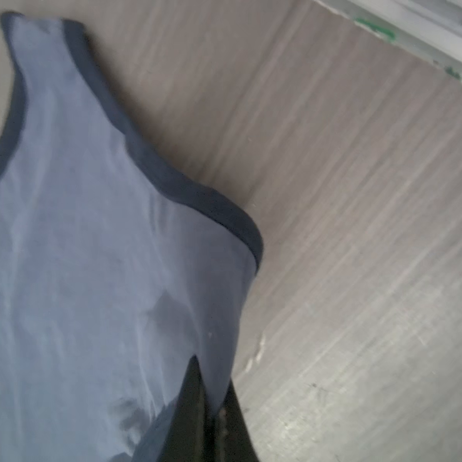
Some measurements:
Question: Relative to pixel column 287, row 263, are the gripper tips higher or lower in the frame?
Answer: lower

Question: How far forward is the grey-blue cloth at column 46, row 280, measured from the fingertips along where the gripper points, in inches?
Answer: 5.0 in

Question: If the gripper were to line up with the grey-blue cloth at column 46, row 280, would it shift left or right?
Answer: left

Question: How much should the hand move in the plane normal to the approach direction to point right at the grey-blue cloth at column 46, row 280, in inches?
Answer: 6.0 in left, then 2.0 in down

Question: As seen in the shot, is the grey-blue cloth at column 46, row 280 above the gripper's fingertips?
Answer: yes

